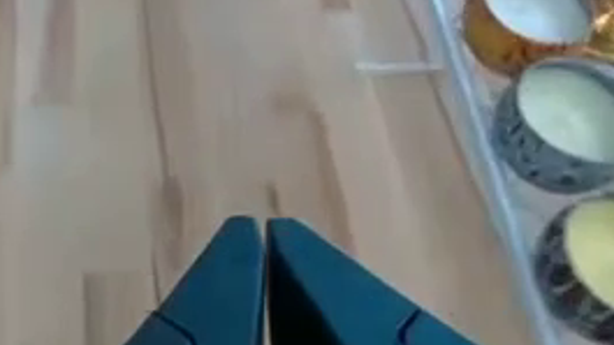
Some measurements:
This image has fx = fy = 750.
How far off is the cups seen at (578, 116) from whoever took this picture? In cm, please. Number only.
36.4
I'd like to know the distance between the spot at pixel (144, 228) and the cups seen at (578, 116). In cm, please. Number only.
26.6
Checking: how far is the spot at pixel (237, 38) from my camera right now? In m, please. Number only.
0.580
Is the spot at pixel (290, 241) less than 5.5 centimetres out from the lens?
Nope.
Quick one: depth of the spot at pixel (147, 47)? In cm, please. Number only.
56.0
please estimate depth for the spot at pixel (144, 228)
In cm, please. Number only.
48.5
